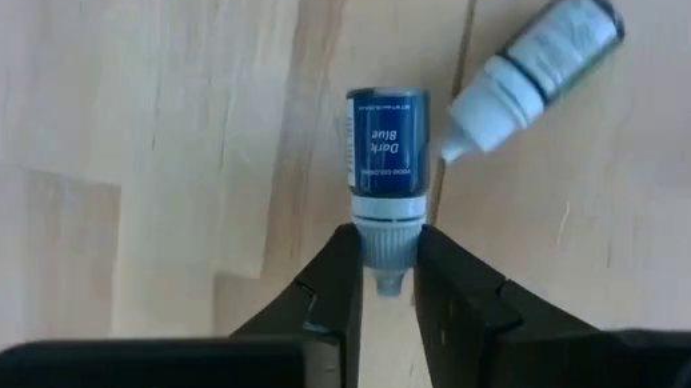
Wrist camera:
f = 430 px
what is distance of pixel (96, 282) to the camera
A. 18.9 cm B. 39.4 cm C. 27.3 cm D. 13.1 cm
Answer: D.
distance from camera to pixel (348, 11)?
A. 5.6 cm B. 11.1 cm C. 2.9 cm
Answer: B.
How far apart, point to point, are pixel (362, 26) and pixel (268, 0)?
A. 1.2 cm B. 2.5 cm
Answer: B.
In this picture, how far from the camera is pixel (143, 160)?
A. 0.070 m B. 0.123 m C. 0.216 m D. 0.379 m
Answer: B.
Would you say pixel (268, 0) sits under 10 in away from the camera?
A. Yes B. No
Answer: A.
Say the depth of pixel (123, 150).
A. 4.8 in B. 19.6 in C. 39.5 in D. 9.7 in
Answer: A.
